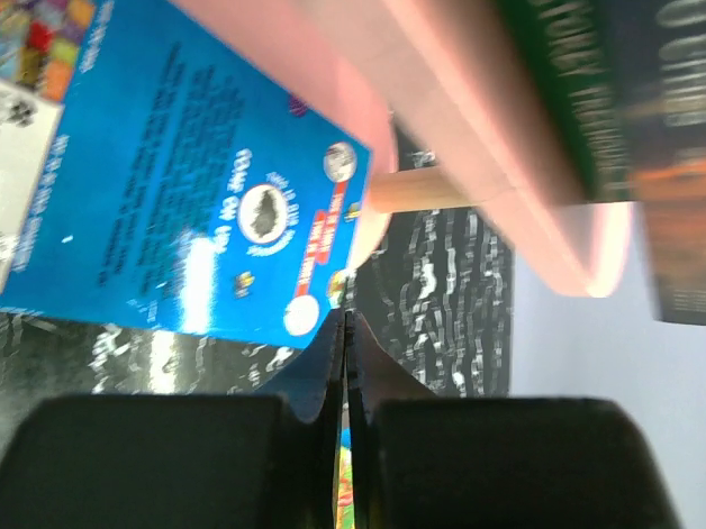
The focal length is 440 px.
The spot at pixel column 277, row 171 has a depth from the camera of 22.1 cm.
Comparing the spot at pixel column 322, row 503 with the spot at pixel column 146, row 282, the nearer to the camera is the spot at pixel column 322, row 503.
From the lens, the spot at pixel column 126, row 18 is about 15.9 cm away.
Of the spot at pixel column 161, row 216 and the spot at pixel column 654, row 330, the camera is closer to the spot at pixel column 161, row 216.
